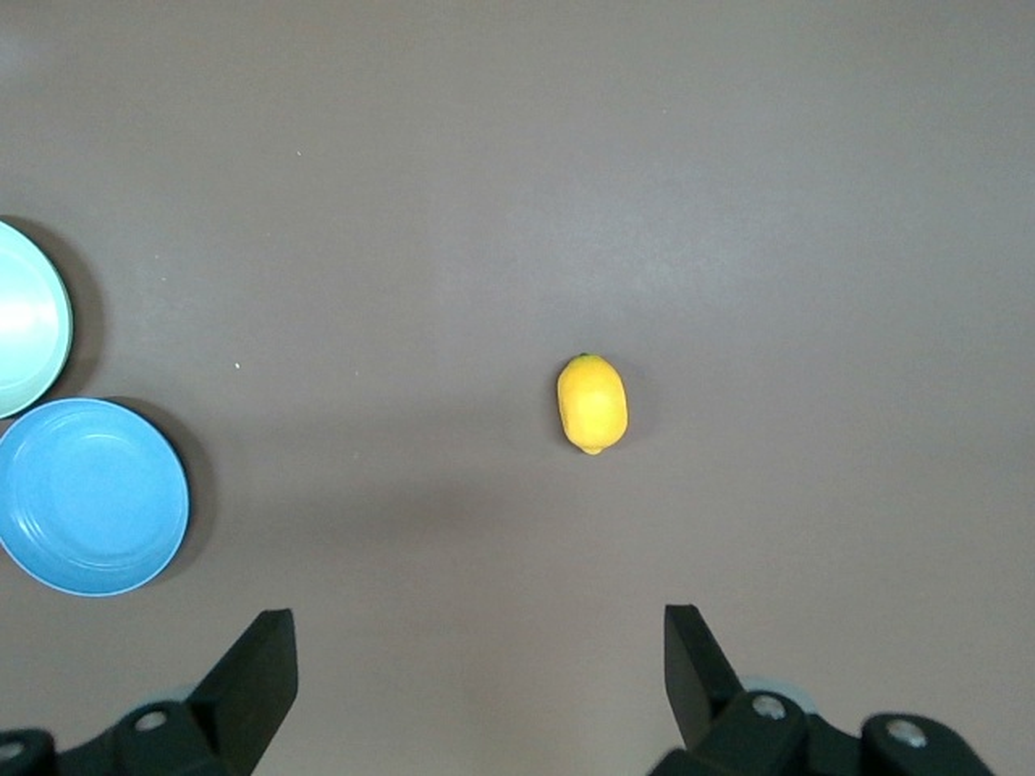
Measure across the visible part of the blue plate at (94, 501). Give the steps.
Real size ≈ 19.7 cm
Edges: (94, 400), (94, 595)
Size in the image = 595 - 400 = 195 px
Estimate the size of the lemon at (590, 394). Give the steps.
Real size ≈ 8.9 cm
Edges: (585, 354), (599, 451)
Size in the image = sqrt((599 - 585)^2 + (451 - 354)^2) = 98 px
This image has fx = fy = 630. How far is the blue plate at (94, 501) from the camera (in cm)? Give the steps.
Depth = focal length * real size / size in the image = 630 * 19.7 / 195 = 63.6 cm
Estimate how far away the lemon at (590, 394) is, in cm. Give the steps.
Depth = focal length * real size / size in the image = 630 * 8.9 / 98 = 57.2 cm
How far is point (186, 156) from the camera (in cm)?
59.0
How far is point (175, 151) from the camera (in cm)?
59.0
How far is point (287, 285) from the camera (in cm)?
60.2
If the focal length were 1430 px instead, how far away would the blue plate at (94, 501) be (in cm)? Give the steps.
Depth = focal length * real size / size in the image = 1430 * 19.7 / 195 = 144.5 cm
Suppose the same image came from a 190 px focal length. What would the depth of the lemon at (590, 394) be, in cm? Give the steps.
Depth = focal length * real size / size in the image = 190 * 8.9 / 98 = 17.3 cm
